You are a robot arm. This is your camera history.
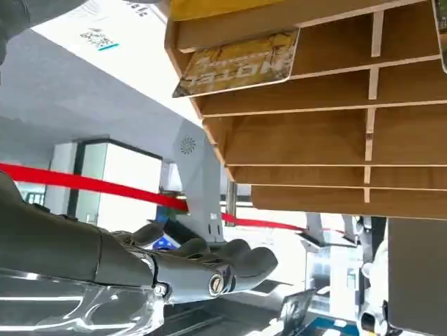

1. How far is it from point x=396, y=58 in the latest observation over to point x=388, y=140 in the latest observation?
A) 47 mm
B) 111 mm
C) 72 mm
C
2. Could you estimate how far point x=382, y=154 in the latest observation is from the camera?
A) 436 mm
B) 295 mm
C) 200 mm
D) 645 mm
C
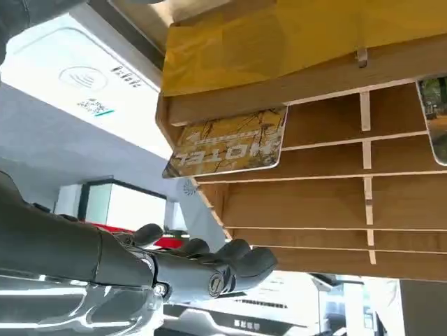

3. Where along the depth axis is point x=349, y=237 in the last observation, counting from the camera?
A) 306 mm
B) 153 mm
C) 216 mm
C
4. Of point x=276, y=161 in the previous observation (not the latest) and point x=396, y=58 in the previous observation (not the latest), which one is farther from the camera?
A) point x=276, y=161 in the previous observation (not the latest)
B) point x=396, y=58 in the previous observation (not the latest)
A
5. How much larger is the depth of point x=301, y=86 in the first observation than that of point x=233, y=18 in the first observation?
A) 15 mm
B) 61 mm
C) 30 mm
C
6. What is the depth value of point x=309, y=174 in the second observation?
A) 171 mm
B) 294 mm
A
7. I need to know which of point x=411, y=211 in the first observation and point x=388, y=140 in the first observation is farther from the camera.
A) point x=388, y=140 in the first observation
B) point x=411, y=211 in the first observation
B
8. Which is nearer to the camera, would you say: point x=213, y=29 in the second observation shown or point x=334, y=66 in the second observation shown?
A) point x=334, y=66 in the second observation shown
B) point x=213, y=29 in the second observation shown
A
